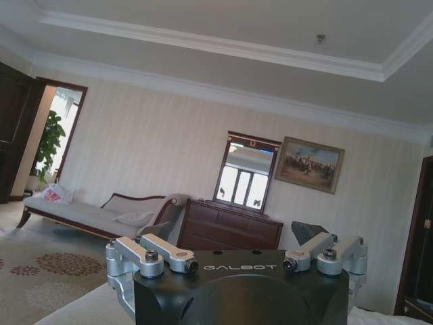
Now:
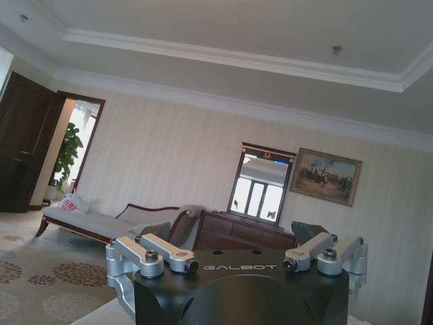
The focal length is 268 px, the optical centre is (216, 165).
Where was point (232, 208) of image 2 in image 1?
[218, 197]
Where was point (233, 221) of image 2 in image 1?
[220, 209]
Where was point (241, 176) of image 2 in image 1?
[226, 165]
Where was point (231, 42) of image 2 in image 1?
[216, 29]
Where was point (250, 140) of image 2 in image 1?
[236, 129]
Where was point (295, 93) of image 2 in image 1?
[281, 81]
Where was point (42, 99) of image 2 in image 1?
[20, 86]
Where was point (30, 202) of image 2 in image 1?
[11, 193]
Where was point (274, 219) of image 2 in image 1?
[259, 207]
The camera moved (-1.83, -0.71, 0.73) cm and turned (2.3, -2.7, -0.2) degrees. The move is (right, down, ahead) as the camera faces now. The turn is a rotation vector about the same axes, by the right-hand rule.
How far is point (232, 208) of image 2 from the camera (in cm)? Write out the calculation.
Same point in image 1: (218, 197)
Lens distortion: small
With the camera's turn undone = (218, 197) rotated by (-2.3, 2.7, 0.2) degrees = (231, 208)
Shift in x = 231 − 232 = -1 px, too small to triangulate
Depth ≈ 357.5 cm
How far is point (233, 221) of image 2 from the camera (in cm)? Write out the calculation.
Same point in image 1: (220, 209)
Lens distortion: small
With the camera's turn undone = (220, 209) rotated by (-2.3, 2.7, 0.2) degrees = (233, 220)
Shift in y = 220 − 221 = -1 px, too small to triangulate
Depth ≈ 316.3 cm
